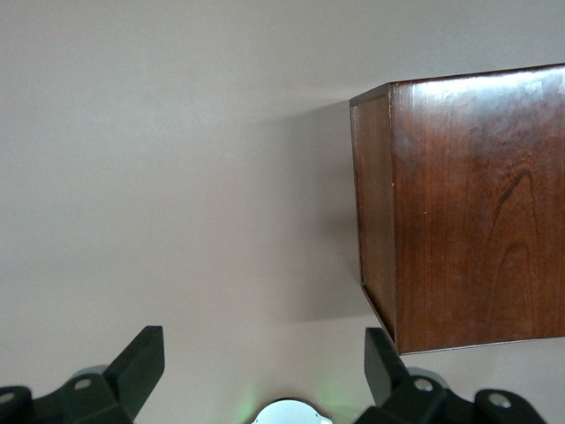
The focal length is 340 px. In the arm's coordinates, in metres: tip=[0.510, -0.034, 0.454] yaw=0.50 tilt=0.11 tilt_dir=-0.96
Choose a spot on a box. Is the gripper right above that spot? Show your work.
Box: at (467, 207)
Going straight down, the gripper lands at: (276, 199)
Error right in the image ≈ 0.232 m
Error up in the image ≈ 0.019 m (measured parallel to the ground, though from here the point appears below the landing spot)
Image right, in the arm's axes = (cos(yaw), sin(yaw)) = (cos(0.50), sin(0.50)) = (0.878, 0.479)
Image up, in the arm's axes = (-sin(yaw), cos(yaw)) = (-0.479, 0.878)
Move = error right * image right + error up * image up = 0.232 * (0.878, 0.479) + 0.019 * (-0.479, 0.878) = (0.195, 0.128) m
Target = tip + move = (0.510, -0.034) + (0.195, 0.128) = (0.705, 0.094) m
Distance to move = sqrt(0.195^2 + 0.128^2) = 0.233 m
Lined up (within 0.02 m)? 0.233 >= 0.02, so no
